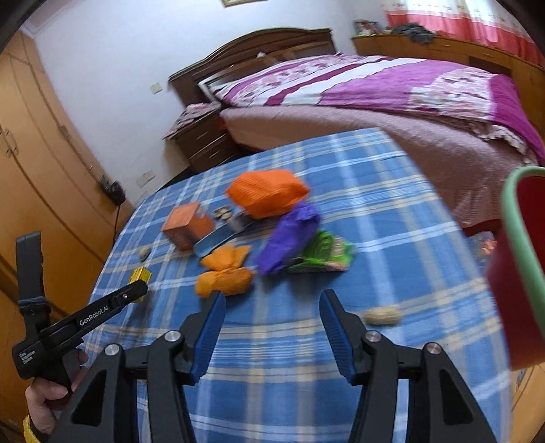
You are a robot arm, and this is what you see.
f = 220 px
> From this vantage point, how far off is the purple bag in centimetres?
19.1 cm.
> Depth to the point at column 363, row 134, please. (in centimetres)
34.9 cm.
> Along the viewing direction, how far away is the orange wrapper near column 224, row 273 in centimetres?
19.4 cm.
